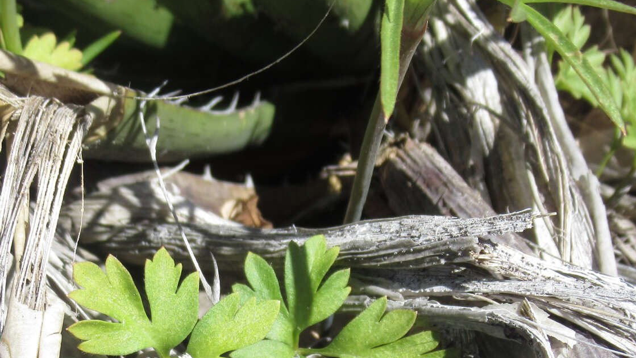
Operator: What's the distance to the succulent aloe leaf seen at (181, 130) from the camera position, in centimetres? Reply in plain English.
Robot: Relative to the camera, the succulent aloe leaf seen at (181, 130) sits at a depth of 20.5 centimetres.
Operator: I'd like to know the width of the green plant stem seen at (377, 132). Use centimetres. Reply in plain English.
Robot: The green plant stem seen at (377, 132) is roughly 0.4 centimetres across.
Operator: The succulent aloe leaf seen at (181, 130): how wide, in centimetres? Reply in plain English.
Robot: For the succulent aloe leaf seen at (181, 130), the width is 1.3 centimetres.
